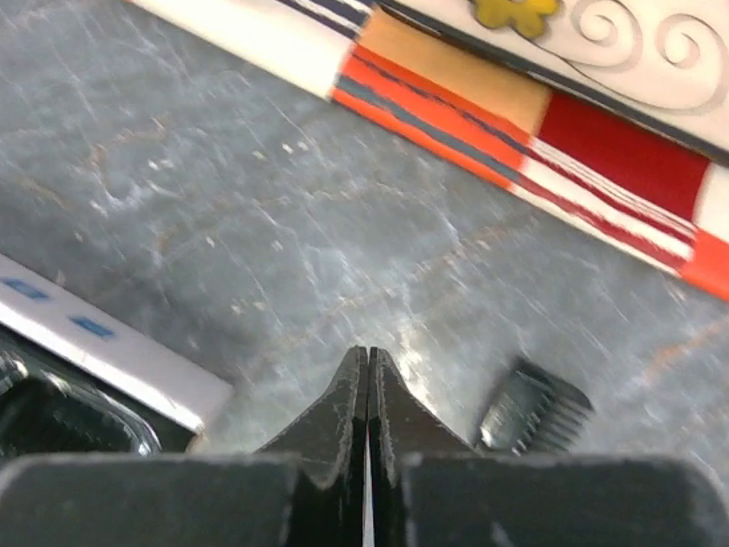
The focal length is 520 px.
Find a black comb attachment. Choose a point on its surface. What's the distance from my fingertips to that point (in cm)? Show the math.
Where the fingertips would meet: pixel (369, 361), depth ≈ 14.9 cm
Black comb attachment: pixel (536, 412), depth ≈ 24.4 cm
Ahead = object depth − fingertip depth = 24.4 − 14.9 = 9.5 cm
Right of the fingertips ≈ 7.7 cm
Down from the fingertips ≈ 3.8 cm
Straight-line distance = √(ahead² + right² + down²) = √(9.5² + 7.7² + 3.8²) = 12.8 cm
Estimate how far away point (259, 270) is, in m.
0.240
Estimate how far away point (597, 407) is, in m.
0.257
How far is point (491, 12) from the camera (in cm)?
23.1
